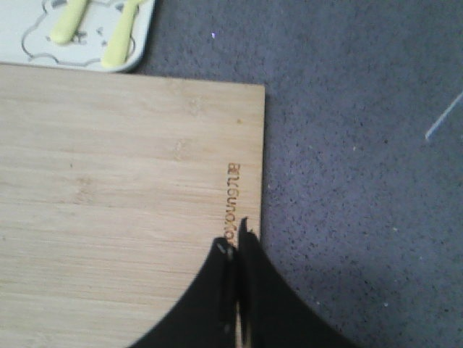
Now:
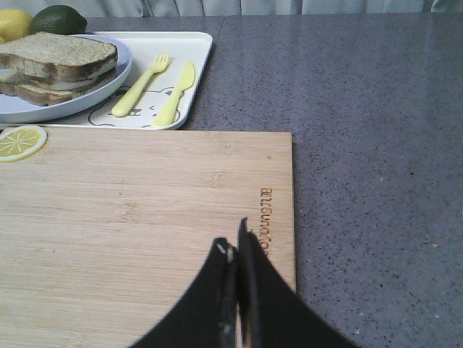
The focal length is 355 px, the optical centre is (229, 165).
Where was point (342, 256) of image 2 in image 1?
[305, 240]
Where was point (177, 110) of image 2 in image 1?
[132, 38]
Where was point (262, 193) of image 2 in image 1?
[229, 170]
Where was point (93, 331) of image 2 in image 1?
[58, 331]
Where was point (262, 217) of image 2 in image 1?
[229, 200]
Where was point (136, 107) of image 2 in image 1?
[80, 29]
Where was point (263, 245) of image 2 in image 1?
[228, 235]
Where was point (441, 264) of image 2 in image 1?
[397, 249]
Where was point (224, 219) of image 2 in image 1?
[189, 202]
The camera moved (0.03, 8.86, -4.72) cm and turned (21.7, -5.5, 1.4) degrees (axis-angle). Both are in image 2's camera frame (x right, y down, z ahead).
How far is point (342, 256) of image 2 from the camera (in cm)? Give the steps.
In image 1: (305, 240)
Lens distortion: small
Without the rotation = (305, 240) rotated by (-21.7, 5.5, -1.4) degrees = (363, 403)
Parallax in y = 403 - 256 = 147 px
Pixels from centre = 403 - 165 = 238 px
Depth = (focal length * move down - pixels from centre * move ahead) / parallax = (355 * 8.86 - 238 * (-4.72)) / 147 = (3145.3 - (-1123.36)) / 147 = 4268.66 / 147 = 29.0 cm
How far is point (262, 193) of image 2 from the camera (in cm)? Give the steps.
In image 1: (229, 170)
Lens distortion: small
Without the rotation = (229, 170) rotated by (-21.7, 5.5, -1.4) degrees = (267, 312)
Parallax in y = 312 - 193 = 119 px
Pixels from centre = 312 - 165 = 147 px
Depth = (focal length * move down - pixels from centre * move ahead) / parallax = (355 * 8.86 - 147 * (-4.72)) / 119 = (3145.3 - (-693.84)) / 119 = 3839.14 / 119 = 32.3 cm
